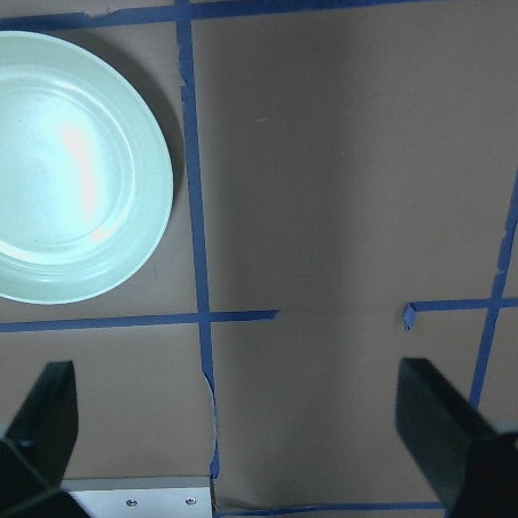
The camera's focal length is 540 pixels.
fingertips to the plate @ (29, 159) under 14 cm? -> No.
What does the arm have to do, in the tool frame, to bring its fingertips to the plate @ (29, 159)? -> 13.6 cm left, then 5.0 cm up, then 23.4 cm forward.
